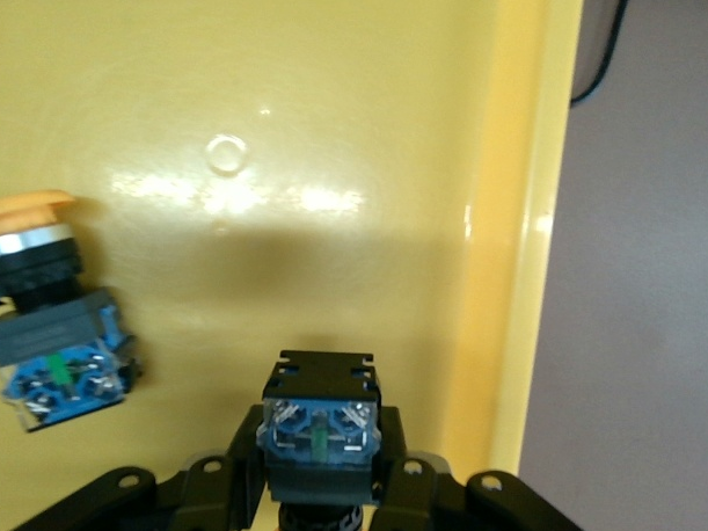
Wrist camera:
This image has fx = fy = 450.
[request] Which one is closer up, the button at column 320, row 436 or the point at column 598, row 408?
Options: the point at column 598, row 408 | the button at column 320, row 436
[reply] the button at column 320, row 436
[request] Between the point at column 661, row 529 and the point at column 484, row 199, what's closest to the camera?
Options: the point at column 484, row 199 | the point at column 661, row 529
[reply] the point at column 484, row 199
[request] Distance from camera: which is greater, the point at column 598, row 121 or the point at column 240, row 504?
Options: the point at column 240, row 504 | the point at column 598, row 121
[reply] the point at column 598, row 121
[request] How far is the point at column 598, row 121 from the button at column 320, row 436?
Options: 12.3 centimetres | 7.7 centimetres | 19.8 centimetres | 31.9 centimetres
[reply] 19.8 centimetres
